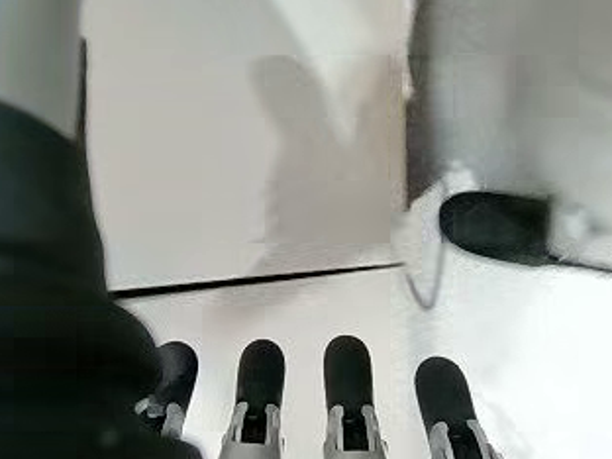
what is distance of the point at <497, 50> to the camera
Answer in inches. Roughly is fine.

22 inches

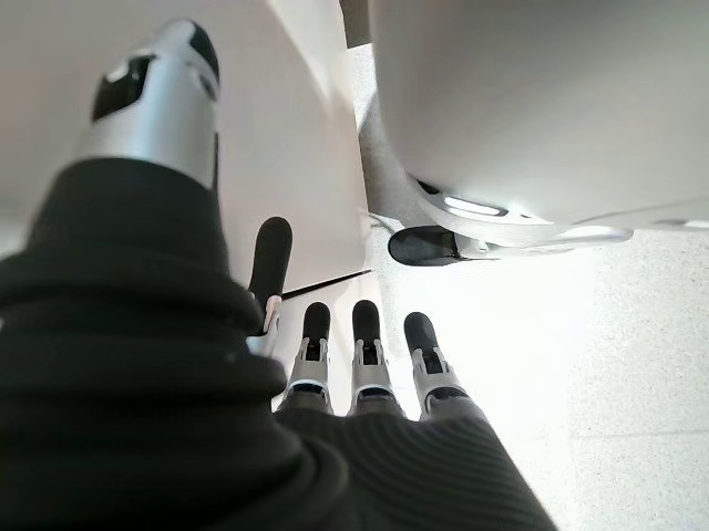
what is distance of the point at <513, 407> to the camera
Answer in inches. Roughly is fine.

21 inches

